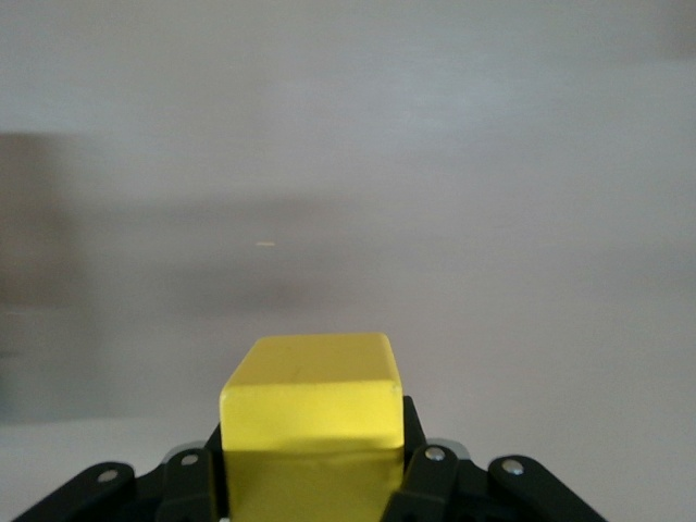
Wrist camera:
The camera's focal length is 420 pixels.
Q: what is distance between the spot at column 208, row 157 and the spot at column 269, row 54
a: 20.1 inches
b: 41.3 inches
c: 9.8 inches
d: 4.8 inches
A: d: 4.8 inches
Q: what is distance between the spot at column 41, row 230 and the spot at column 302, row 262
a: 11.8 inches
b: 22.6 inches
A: a: 11.8 inches
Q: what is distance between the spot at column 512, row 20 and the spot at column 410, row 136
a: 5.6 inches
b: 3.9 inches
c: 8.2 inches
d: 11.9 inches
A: a: 5.6 inches
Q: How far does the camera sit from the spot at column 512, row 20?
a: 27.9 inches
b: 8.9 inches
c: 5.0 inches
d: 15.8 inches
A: d: 15.8 inches
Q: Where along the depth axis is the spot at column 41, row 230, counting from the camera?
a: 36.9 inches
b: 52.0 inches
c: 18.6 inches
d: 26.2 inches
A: c: 18.6 inches
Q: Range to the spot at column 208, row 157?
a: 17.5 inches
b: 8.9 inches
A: a: 17.5 inches
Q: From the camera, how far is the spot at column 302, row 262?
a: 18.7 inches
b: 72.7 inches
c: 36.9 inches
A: a: 18.7 inches
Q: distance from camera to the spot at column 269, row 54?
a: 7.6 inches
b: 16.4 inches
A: b: 16.4 inches
